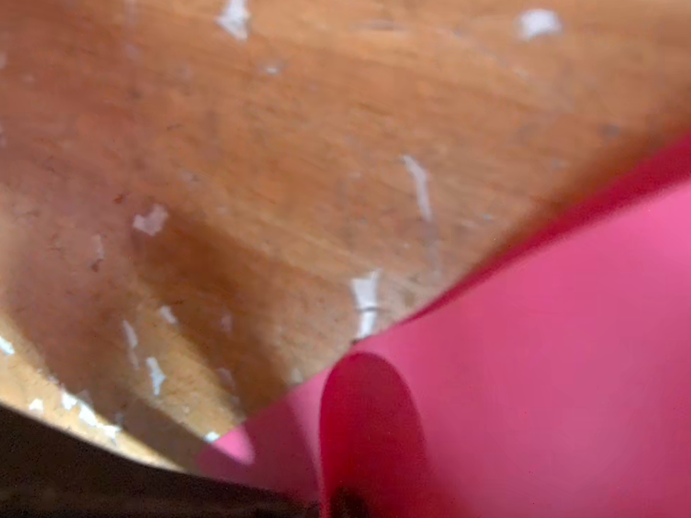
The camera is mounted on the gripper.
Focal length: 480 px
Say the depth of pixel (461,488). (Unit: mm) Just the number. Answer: 80
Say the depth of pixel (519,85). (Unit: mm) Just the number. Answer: 67
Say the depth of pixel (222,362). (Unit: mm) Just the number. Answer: 102
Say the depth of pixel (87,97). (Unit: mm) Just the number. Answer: 104
